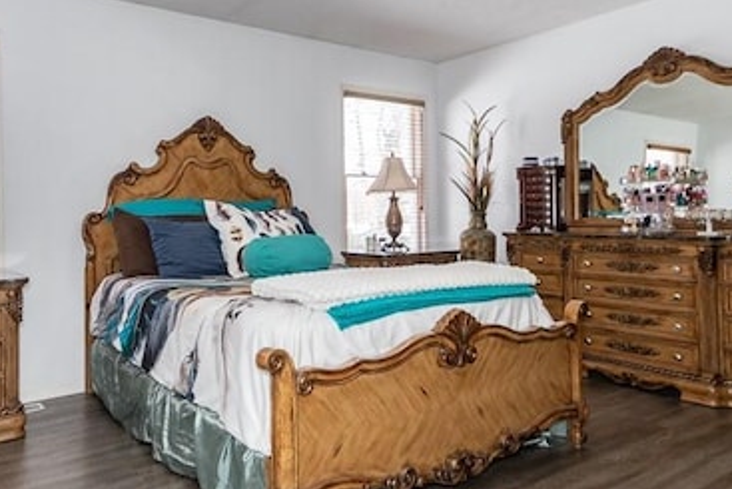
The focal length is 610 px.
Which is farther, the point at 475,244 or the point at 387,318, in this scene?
the point at 475,244

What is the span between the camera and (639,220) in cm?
443

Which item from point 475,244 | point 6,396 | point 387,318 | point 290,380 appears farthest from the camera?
point 475,244

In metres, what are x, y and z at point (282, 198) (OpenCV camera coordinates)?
(-0.66, -0.37, 4.72)

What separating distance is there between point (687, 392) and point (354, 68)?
11.0 ft

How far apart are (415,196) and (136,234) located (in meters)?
3.00

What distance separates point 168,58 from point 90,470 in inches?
106

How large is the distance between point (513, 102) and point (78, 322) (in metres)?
3.83

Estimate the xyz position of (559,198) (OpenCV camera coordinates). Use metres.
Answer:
(1.46, -0.38, 4.92)

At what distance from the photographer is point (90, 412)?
3449 millimetres

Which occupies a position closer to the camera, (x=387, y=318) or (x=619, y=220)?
(x=387, y=318)

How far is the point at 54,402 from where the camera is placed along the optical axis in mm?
3593

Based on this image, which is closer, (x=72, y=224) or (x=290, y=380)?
(x=290, y=380)

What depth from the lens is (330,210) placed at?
5128mm

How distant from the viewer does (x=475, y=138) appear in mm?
5535

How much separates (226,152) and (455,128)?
93.7 inches

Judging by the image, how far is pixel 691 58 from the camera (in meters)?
4.17

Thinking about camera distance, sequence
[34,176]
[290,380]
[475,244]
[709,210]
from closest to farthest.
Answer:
[290,380]
[34,176]
[709,210]
[475,244]

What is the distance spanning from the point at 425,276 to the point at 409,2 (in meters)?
2.31

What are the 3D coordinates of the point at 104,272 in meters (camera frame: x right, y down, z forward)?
(-1.68, 0.18, 3.80)

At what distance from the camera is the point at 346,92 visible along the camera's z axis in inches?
207

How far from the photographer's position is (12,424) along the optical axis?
9.82 feet

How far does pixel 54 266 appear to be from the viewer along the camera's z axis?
3642 millimetres
